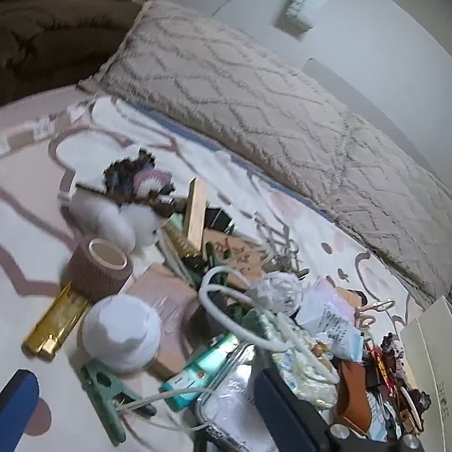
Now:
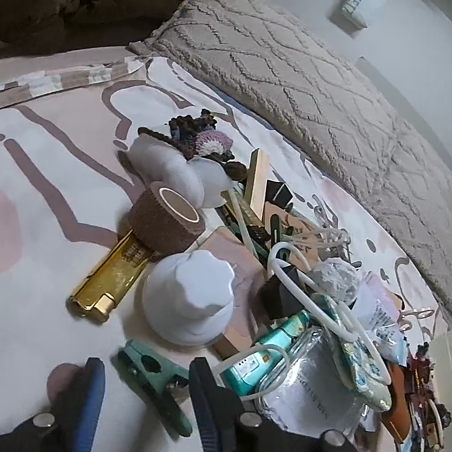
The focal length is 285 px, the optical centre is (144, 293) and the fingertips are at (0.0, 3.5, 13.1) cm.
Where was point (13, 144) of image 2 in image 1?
out of view
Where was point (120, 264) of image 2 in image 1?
[62, 312]
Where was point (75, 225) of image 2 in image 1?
[24, 282]
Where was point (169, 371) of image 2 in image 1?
[117, 388]
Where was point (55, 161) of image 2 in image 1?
[6, 226]
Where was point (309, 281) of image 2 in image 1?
[246, 299]
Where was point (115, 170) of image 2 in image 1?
[58, 226]
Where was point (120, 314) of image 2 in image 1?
[66, 352]
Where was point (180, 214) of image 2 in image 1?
[107, 263]
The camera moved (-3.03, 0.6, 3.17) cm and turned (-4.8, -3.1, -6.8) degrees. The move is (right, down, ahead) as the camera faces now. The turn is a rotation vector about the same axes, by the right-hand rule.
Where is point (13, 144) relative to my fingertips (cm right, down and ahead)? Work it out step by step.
Match in image 1: out of view, so can't triangulate
Depth ≈ 15.5 cm
Right of the camera ≈ -8.7 cm
Down from the camera ≈ -9.9 cm
From the fingertips = (right, down, depth) - fingertips = (-8.7, -9.9, 15.5) - (0.0, 3.5, 13.1) = (-8.7, -13.4, 2.4) cm
Would closing now pinch that exact spot? no
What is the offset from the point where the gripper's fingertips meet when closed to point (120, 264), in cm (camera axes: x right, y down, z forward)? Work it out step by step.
Match in image 1: (62, 312)
Lens distortion: small
With the camera's turn undone = (62, 312) rotated by (4.8, 3.1, 6.8) degrees = (78, 279)
Parallax in x = 78 - 120 = -42 px
Pixels from centre = 78 - 144 = -66 px
Depth = (focal length · move right - pixels from centre · move ahead) / parallax = (285 · (-3.03) - (-66) · 3.17) / (-42) = (-863.55 - (-209.22)) / (-42) = -654.33 / (-42) = 15.6 cm
Right of the camera = (x - centre x) · depth / focal length = (120 - 144) · 15.6 / 285 = -1.3 cm
Down from the camera = (y - centre y) · depth / focal length = (264 - 293) · 15.6 / 285 = -1.6 cm
From the fingertips = (right, down, depth) - fingertips = (-1.3, -1.6, 15.6) - (0.0, 3.5, 13.1) = (-1.3, -5.1, 2.5) cm
Would closing now pinch that exact spot? no
